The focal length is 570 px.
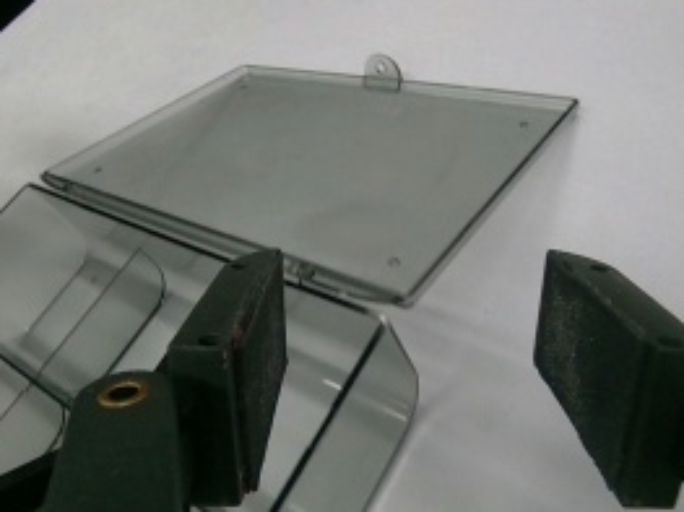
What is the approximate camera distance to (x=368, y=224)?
8.59 inches

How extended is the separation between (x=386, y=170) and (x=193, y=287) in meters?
0.09

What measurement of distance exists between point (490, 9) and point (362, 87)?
0.236 ft

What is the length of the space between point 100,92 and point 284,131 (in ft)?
0.54

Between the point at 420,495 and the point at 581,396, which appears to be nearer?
the point at 581,396

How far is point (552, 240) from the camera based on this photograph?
7.26 inches

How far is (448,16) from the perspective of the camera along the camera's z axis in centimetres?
27.9

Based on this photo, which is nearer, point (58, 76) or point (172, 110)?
point (172, 110)

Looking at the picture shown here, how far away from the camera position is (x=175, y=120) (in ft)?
1.03

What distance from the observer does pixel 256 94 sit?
301 mm

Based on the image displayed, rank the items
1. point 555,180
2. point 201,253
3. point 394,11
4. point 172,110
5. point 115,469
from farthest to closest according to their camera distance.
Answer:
point 172,110, point 394,11, point 555,180, point 201,253, point 115,469

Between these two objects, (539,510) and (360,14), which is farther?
(360,14)

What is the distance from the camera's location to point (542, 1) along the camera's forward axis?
0.26 metres

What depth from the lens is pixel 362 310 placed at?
0.14 m

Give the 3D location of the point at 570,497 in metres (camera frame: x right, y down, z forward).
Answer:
(0.058, 0.062, 0.139)

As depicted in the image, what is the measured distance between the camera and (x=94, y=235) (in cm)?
24.5

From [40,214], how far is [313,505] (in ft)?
0.60

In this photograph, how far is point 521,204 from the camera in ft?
0.65

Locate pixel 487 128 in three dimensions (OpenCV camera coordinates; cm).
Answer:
(5.8, -5.1, 22.5)

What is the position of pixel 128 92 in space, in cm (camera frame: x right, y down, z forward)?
(-13.0, -10.0, 35.4)

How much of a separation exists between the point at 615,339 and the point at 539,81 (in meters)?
0.18

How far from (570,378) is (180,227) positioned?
0.14 m

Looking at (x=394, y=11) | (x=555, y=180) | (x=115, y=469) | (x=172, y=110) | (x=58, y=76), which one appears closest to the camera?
(x=115, y=469)
